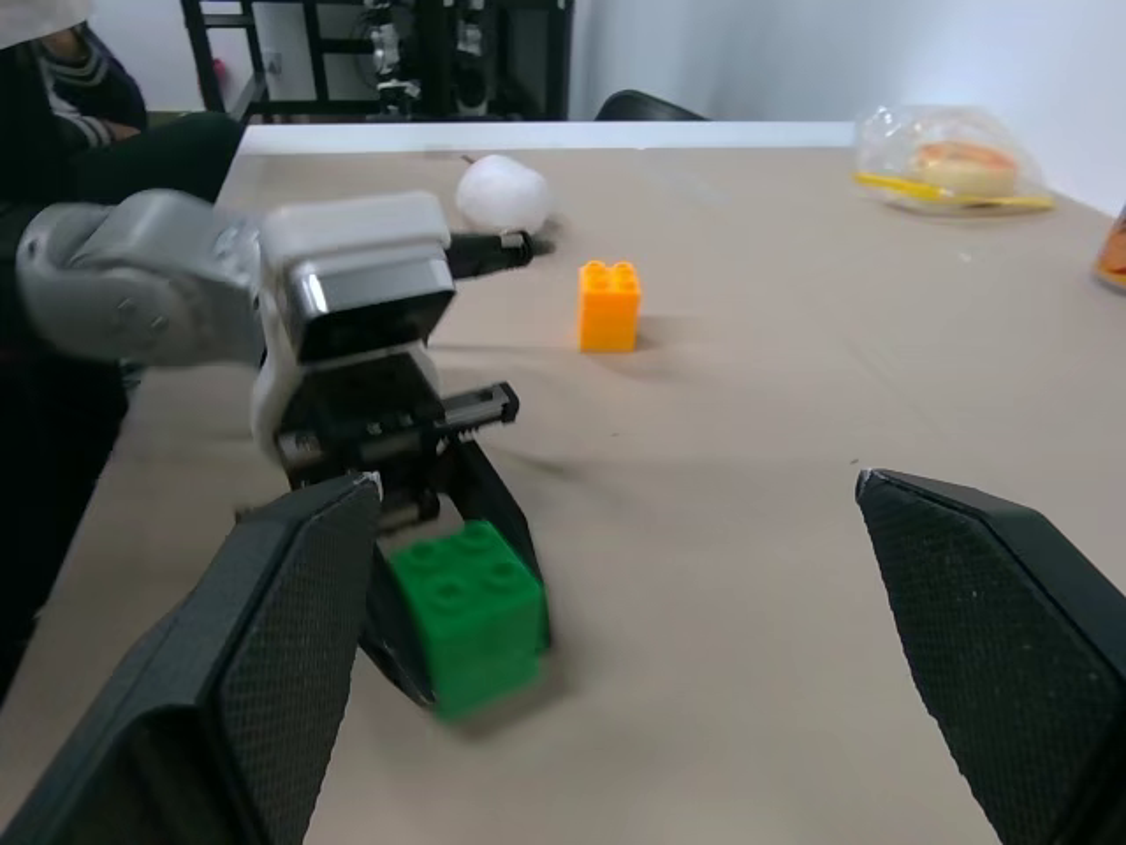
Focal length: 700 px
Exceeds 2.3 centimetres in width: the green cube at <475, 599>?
Yes.
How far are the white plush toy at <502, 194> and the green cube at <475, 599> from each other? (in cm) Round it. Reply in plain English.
Around 38 centimetres, point to point.
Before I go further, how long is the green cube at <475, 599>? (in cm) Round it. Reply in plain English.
Roughly 5 centimetres at its longest.
